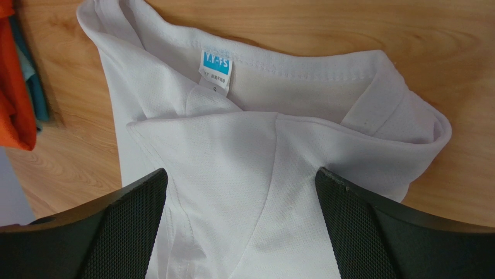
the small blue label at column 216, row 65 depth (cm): 16
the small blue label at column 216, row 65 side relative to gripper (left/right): left
